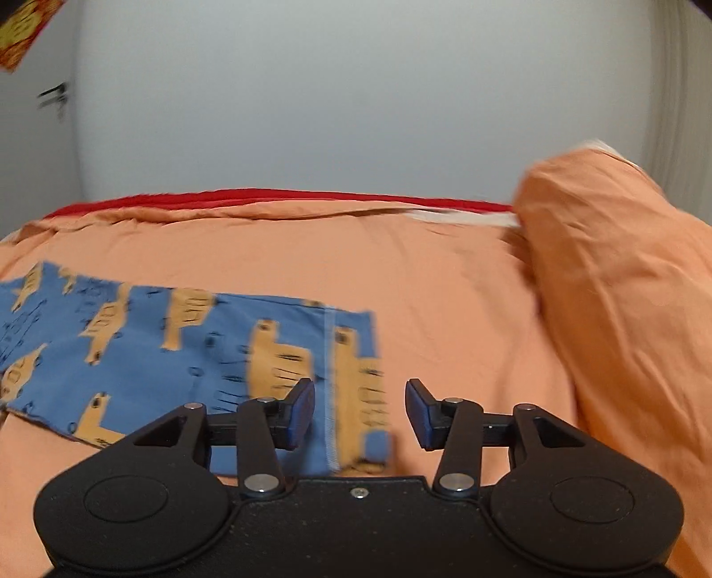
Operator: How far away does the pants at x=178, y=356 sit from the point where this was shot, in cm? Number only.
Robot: 20.8
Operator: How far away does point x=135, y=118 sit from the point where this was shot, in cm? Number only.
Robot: 105.4
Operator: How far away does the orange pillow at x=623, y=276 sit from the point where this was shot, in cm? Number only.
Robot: 17.6
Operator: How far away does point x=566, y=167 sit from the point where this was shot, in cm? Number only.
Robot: 29.6
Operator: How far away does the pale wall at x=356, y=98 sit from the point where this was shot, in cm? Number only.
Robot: 117.0
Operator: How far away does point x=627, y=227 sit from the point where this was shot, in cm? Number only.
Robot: 18.7
